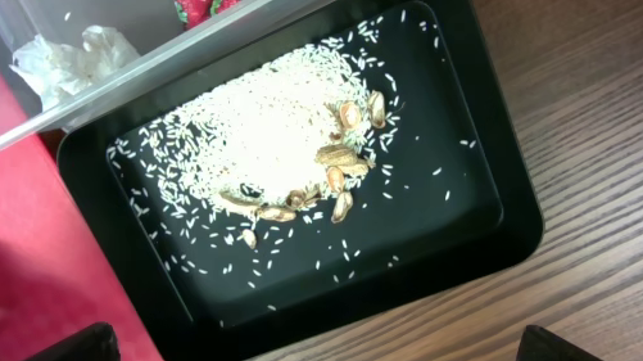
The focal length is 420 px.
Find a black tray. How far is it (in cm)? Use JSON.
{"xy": [465, 237], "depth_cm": 29.5}
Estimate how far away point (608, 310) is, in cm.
30.1
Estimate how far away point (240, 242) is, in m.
0.31
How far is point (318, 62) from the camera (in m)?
0.27
